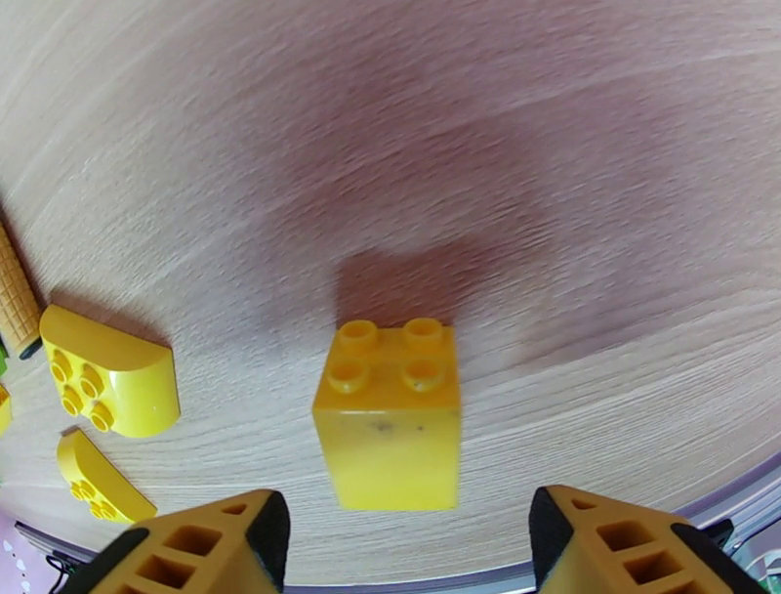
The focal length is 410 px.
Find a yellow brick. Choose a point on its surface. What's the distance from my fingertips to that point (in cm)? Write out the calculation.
Where the fingertips would meet: at (413, 511), depth: about 9.0 cm
Yellow brick: at (386, 411), depth: about 8.2 cm
Forward = object depth - fingertip depth = 8.2 - 9.0 = -0.8 cm
Right of the fingertips: about -0.6 cm
Down from the fingertips: about -2.8 cm
Straight-line distance = sqrt(forward^2 + right^2 + down^2) = sqrt((-0.8)^2 + (-0.6)^2 + (-2.8)^2) = 3.0 cm
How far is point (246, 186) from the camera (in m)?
0.092
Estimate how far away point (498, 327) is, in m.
0.108
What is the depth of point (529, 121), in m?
0.082
